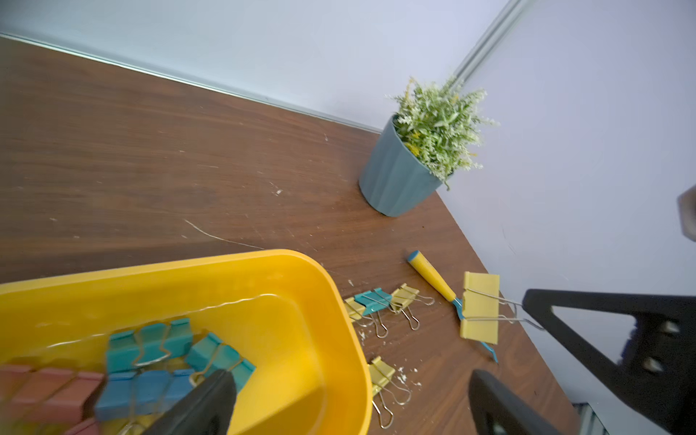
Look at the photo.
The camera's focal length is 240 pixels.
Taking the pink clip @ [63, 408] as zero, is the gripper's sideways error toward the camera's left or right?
Right
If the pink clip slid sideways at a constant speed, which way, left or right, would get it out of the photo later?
Right
